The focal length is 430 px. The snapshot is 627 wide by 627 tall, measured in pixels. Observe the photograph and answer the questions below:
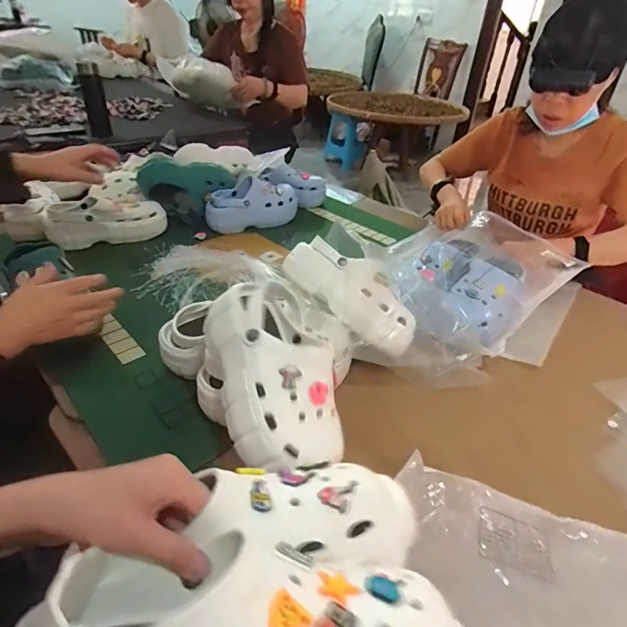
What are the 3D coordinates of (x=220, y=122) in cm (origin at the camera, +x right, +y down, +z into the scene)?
(-36.3, -75.1, 167.5)

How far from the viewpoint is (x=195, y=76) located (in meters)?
1.511

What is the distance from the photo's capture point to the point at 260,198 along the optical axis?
105.8 cm

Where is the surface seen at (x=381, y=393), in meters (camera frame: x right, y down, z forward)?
(0.105, 0.122, 0.654)

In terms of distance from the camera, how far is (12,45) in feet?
5.690

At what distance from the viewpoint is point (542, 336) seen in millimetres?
756

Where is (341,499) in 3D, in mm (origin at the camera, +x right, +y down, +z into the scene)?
(22, 143, 327)

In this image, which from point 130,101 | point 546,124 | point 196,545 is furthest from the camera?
point 130,101

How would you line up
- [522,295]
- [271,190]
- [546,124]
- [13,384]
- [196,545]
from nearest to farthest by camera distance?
[196,545], [13,384], [522,295], [546,124], [271,190]

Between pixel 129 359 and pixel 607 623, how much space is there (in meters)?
0.686

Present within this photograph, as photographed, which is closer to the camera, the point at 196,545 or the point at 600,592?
the point at 196,545

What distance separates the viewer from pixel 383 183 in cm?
164.6

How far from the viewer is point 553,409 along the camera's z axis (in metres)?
0.632

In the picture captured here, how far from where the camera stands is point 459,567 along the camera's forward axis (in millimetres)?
442

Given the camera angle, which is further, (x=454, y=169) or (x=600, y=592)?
(x=454, y=169)

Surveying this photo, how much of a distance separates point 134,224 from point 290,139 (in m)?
1.291

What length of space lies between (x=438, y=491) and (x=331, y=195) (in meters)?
0.920

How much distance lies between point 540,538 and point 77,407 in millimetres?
615

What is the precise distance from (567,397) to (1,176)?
102.8cm

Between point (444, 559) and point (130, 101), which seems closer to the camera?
point (444, 559)

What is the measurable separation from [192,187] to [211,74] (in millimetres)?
691

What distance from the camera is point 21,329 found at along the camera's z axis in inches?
21.78

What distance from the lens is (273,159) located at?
1145 mm
